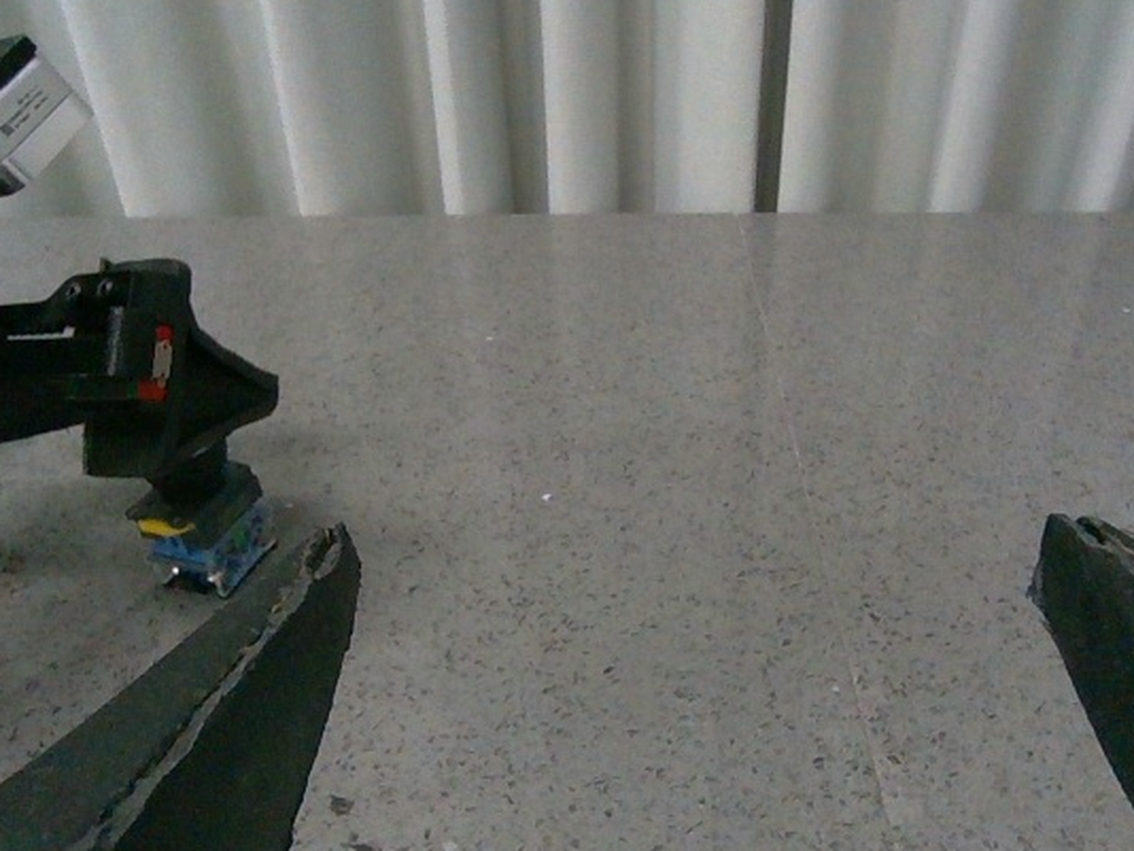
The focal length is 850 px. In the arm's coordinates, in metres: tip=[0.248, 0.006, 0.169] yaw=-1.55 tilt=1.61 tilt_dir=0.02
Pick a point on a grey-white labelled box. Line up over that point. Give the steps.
Grey-white labelled box: at (9, 115)
Where the gripper would land: below the image
Offset right in the image ~ -0.175 m
Offset up in the image ~ 0.161 m
Image right, in the arm's axes = (cos(yaw), sin(yaw)) = (cos(-1.55), sin(-1.55)) = (0.021, -1.000)
Image up, in the arm's axes = (-sin(yaw), cos(yaw)) = (1.000, 0.021)
Move = offset right * image right + offset up * image up = -0.175 * (0.021, -1.000) + 0.161 * (1.000, 0.021) = (0.157, 0.178) m
New position = tip + move = (0.248, 0.006) + (0.157, 0.178) = (0.405, 0.184) m
Distance to move = sqrt(0.157**2 + 0.178**2) = 0.237 m
Lined up already (within 0.02 m)? 0.237 >= 0.02, so no
